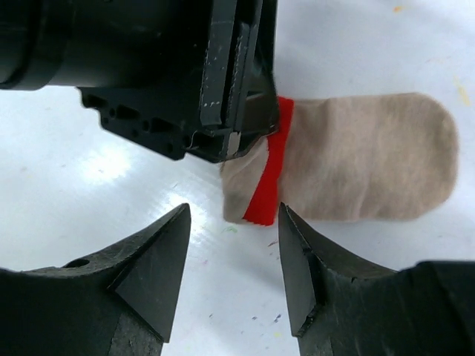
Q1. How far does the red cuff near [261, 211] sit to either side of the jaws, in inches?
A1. 0.7 inches to the right.

